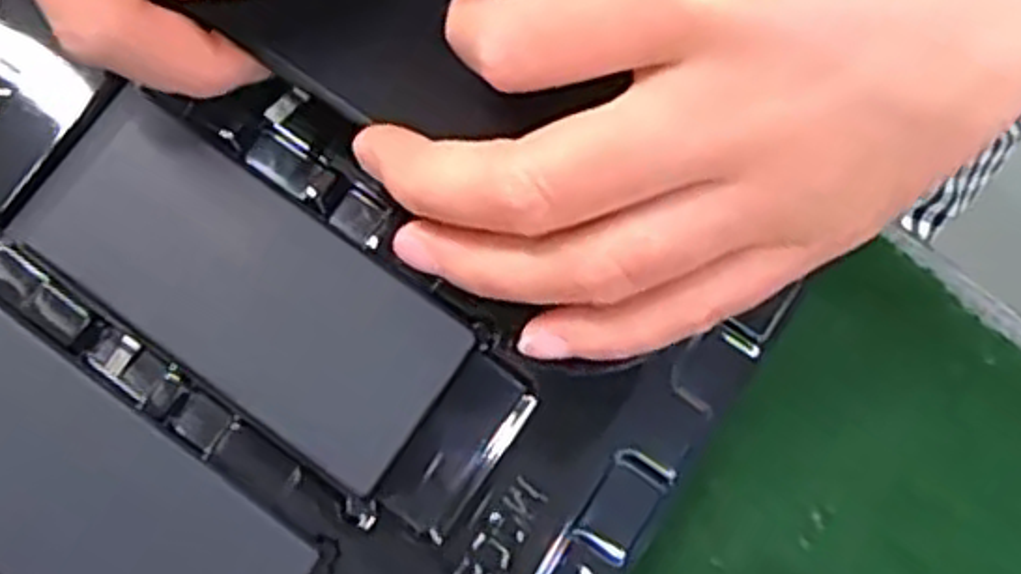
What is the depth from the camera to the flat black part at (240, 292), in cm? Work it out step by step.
Edges: (65, 157), (421, 422)
Physical span parallel to the image plane ≈ 10.9 cm
Apparent span = √((421 − 65)² + (422 − 157)²) = 444 px
Focal length ≈ 1080 px
Depth = focal length × physical span ÷ apparent span = 1080 × 10.9 ÷ 444 = 26.5 cm
